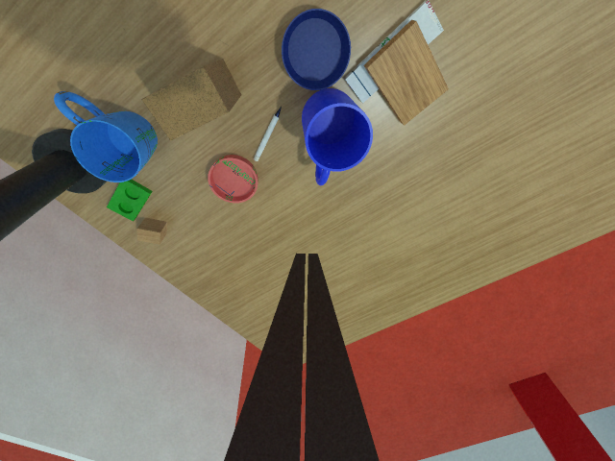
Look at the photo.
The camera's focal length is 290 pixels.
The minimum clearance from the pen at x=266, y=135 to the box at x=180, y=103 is 0.048m.
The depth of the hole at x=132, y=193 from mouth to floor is 0.005m.
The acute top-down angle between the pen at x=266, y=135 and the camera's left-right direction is 61°.
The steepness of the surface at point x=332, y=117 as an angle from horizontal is 0°.
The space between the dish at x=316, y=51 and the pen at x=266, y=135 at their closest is 0.040m.
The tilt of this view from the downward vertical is 35°.
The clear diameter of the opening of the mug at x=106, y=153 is 0.073m.
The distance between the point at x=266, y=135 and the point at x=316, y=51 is 0.122m.
